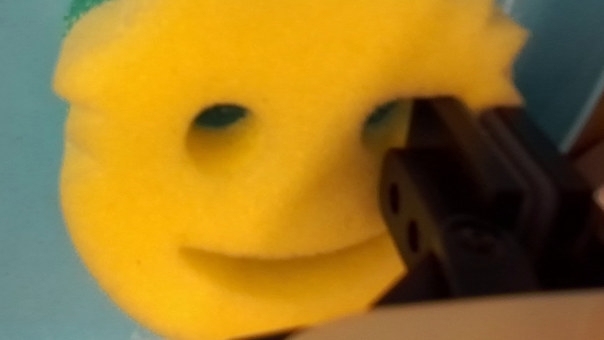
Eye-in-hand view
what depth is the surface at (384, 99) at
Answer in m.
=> 0.150 m, roughly.
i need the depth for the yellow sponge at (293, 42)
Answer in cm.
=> 13.9 cm.
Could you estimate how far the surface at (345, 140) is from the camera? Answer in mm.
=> The camera is 153 mm from the surface at (345, 140).
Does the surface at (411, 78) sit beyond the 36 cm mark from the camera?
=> No.
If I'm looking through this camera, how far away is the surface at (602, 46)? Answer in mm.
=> The depth is 180 mm.
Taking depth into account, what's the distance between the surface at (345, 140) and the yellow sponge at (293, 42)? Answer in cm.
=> approx 2.5 cm
